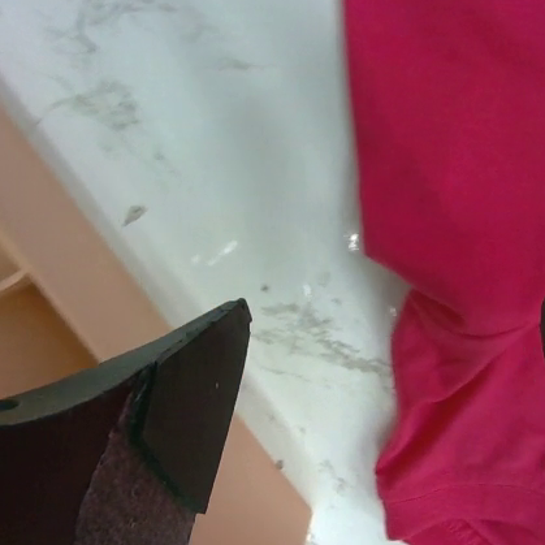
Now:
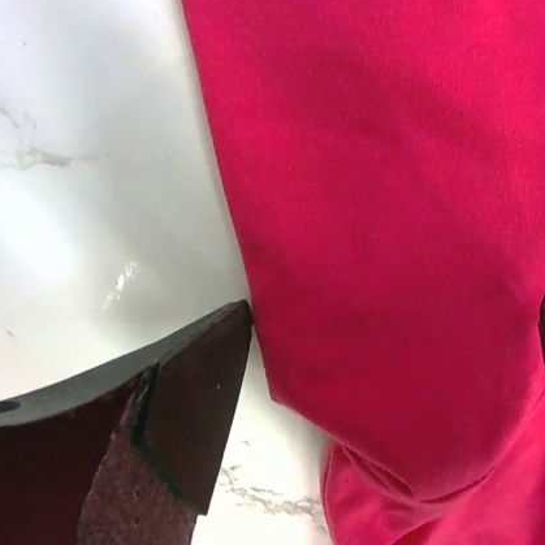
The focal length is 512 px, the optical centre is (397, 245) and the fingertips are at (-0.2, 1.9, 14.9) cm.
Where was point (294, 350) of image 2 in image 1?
[383, 220]
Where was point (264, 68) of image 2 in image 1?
[388, 7]
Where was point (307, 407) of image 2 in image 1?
[389, 260]
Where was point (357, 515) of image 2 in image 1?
[417, 366]
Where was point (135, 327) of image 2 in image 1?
[275, 195]
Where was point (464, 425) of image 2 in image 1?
[509, 285]
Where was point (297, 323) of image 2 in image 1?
[387, 200]
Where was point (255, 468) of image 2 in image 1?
[341, 324]
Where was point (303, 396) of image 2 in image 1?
[388, 250]
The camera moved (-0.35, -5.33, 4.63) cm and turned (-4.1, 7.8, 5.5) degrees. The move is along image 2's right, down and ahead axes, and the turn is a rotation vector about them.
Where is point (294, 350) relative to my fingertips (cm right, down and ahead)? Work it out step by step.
Same point in image 1: (383, 220)
Lens distortion: small
Corrected for the turn = (383, 220) rotated by (4.1, -7.8, -5.5) degrees = (308, 187)
Shift in y = 187 − 350 = -163 px
Pixels from centre = 187 − 245 = -58 px
Depth = (focal length × move down − pixels from centre × move ahead) / shift = (512 × (-5.33) − (-58) × 4.63) / (-163) = (-2728.96 − (-268.54)) / (-163) = -2460.42 / (-163) = 15.1 cm
Right of the camera = (x − centre x) × depth / focal length = (294 − 397) × 15.1 / 512 = -3.0 cm
Down from the camera = (y − centre y) × depth / focal length = (350 − 245) × 15.1 / 512 = 3.1 cm
From the fingertips = (right, down, depth) − fingertips = (-3.0, 3.1, 15.1) − (-0.2, 1.9, 14.9) = (-2.8, 1.2, 0.2) cm
Is that point where the fingertips would close? maybe
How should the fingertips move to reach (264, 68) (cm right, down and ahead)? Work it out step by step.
Same point in image 1: (388, 7)
Lens distortion: small
Corrected for the turn = (388, 7) rotated by (4.1, -7.8, -5.5) degrees = (290, -38)
Shift in y = -38 − 68 = -106 px
Pixels from centre = -38 − 245 = -283 px
Depth = (focal length × move down − pixels from centre × move ahead) / shift = (512 × (-5.33) − (-283) × 4.63) / (-106) = (-2728.96 − (-1310.29)) / (-106) = -1418.67 / (-106) = 13.4 cm
Right of the camera = (x − centre x) × depth / focal length = (264 − 397) × 13.4 / 512 = -3.5 cm
Down from the camera = (y − centre y) × depth / focal length = (68 − 245) × 13.4 / 512 = -4.6 cm
From the fingertips = (right, down, depth) − fingertips = (-3.5, -4.6, 13.4) − (-0.2, 1.9, 14.9) = (-3.3, -6.5, -1.5) cm
Is that point where the fingertips would close? no
